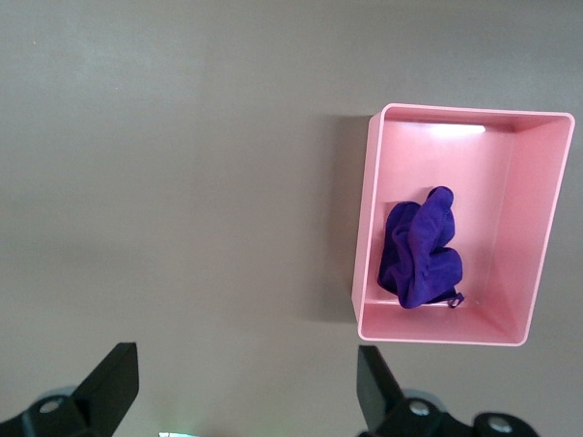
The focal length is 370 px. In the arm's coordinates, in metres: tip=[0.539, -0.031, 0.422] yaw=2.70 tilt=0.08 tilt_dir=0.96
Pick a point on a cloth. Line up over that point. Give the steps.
Cloth: pixel (421, 271)
Spot straight below the gripper: (270, 202)
Offset right in the image: about 0.213 m
Offset up in the image: about -0.087 m
Image right, in the arm's axes = (cos(yaw), sin(yaw)) = (cos(2.70), sin(2.70)) = (-0.904, 0.427)
Image up, in the arm's axes = (-sin(yaw), cos(yaw)) = (-0.427, -0.904)
Move = offset right * image right + offset up * image up = 0.213 * (-0.904, 0.427) + (-0.087) * (-0.427, -0.904) = (-0.155, 0.170) m
Goal = tip + move = (0.539, -0.031) + (-0.155, 0.170) = (0.384, 0.139) m
Length of the move = sqrt((-0.155)^2 + 0.170^2) = 0.230 m
Lined up already (within 0.02 m)? 0.230 >= 0.02, so no
